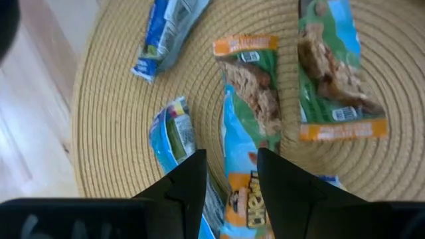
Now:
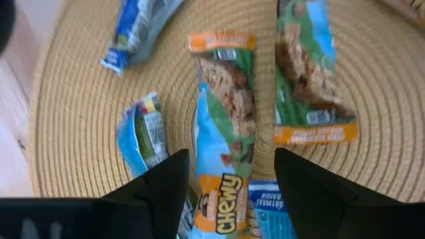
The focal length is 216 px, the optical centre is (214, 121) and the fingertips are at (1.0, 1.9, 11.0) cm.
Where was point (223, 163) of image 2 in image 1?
[251, 161]
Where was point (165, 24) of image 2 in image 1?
[189, 32]
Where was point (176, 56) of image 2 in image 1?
[201, 61]
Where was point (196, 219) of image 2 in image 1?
[228, 214]
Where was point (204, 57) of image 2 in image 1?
[229, 61]
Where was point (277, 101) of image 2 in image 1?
[301, 100]
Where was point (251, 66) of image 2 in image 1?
[274, 66]
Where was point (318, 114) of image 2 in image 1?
[344, 111]
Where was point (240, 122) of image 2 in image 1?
[266, 121]
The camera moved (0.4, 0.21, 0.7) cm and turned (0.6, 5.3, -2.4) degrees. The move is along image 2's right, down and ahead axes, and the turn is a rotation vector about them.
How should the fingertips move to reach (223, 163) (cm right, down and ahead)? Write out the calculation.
In image 1: (251, 161)
Lens distortion: small
With the camera's turn undone = (251, 161) rotated by (-0.6, -5.3, 2.4) degrees = (229, 164)
Shift in x = 229 - 223 = 6 px, too small to triangulate
Estimated depth ≈ 13.1 cm
Right of the camera = (x - centre x) × depth / focal length = (223 - 214) × 13.1 / 216 = 0.5 cm
Down from the camera = (y - centre y) × depth / focal length = (163 - 121) × 13.1 / 216 = 2.5 cm
Offset = (right, down, depth) - fingertips = (0.5, 2.5, 13.1) - (1.0, 1.9, 11.0) = (-0.5, 0.6, 2.1) cm
Between the fingers? no
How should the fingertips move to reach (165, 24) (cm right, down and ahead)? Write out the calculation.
In image 1: (189, 32)
Lens distortion: small
With the camera's turn undone = (189, 32) rotated by (-0.6, -5.3, 2.4) degrees = (172, 32)
Shift in y = 32 - 24 = 8 px, too small to triangulate
Estimated depth ≈ 14.9 cm
Right of the camera = (x - centre x) × depth / focal length = (165 - 214) × 14.9 / 216 = -3.4 cm
Down from the camera = (y - centre y) × depth / focal length = (24 - 121) × 14.9 / 216 = -6.7 cm
Offset = (right, down, depth) - fingertips = (-3.4, -6.7, 14.9) - (1.0, 1.9, 11.0) = (-4.4, -8.6, 3.9) cm
Between the fingers? no
